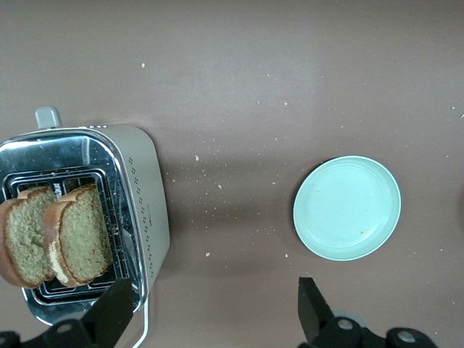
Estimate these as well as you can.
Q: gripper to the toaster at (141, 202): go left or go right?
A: Left.
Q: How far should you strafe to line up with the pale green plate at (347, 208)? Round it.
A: Right by 22 centimeters.
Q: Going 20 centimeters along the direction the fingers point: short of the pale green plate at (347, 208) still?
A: Yes.
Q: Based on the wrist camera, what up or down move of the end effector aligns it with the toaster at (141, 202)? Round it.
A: Up by 1 centimeter.
